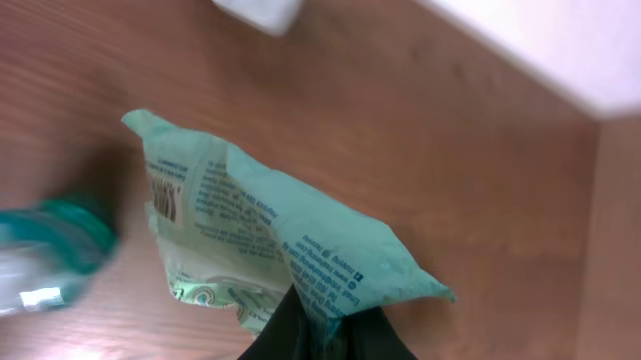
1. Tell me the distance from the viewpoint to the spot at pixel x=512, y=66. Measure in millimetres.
Depth: 571 mm.
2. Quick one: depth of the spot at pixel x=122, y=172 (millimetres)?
Approximately 314 mm.
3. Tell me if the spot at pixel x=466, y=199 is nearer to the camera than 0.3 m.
no
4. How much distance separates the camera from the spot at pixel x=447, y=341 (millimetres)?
502 mm, roughly.
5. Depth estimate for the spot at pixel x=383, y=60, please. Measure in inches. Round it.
It's roughly 18 in from the lens.
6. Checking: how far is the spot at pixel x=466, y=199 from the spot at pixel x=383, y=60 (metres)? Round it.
0.26 m or so.
